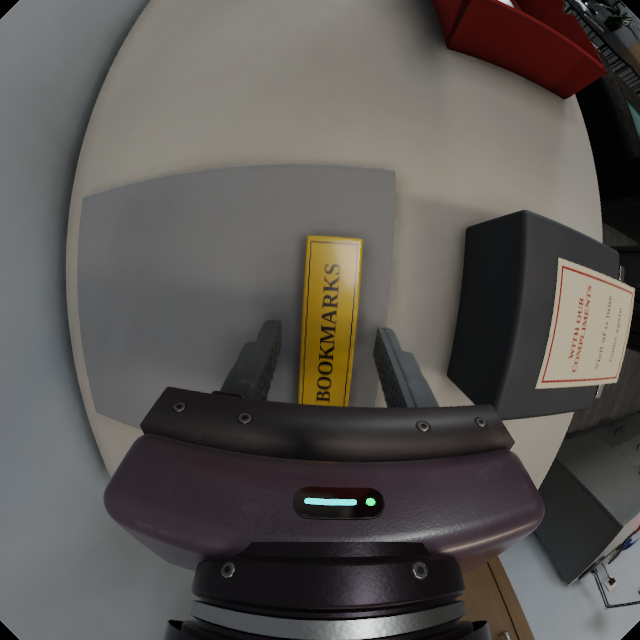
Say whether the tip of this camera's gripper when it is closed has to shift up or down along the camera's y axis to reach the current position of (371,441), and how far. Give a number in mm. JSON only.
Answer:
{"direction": "down", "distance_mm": 20}

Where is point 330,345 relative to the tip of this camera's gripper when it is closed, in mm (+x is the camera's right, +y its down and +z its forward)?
(2, 6, 11)

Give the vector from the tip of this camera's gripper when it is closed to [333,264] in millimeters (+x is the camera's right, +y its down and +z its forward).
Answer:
(3, -46, 2)

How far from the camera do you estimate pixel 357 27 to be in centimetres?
14.0

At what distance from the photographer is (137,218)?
17.6 cm

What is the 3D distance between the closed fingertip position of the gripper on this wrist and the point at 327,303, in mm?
23

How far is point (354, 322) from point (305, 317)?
0.03 metres

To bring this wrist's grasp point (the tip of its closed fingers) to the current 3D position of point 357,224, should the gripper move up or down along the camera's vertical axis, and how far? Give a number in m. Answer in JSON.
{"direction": "up", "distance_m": 0.075}

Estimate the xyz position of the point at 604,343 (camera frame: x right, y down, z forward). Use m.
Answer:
(0.198, 0.016, 0.106)

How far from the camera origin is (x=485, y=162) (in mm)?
161

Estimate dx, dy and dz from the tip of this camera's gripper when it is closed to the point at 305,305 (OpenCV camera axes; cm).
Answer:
(-1.5, -2.0, 0.7)

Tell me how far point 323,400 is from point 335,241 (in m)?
0.11

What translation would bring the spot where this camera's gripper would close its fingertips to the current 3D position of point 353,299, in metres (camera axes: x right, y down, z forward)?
(0.016, -0.024, 0.005)

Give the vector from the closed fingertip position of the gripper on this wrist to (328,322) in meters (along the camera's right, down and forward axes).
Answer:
(0.000, -0.010, 0.008)

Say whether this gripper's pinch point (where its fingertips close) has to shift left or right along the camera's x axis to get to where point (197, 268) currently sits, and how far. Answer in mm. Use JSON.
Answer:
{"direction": "left", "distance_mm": 97}

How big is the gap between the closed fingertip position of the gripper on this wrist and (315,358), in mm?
21

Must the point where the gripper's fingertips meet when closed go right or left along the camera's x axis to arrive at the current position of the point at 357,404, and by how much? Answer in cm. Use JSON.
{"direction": "right", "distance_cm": 2.3}

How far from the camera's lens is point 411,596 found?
0.89 inches

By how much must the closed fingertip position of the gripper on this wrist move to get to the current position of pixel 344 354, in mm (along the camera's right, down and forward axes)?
(11, 12, 11)

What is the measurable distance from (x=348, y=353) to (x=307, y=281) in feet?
0.18
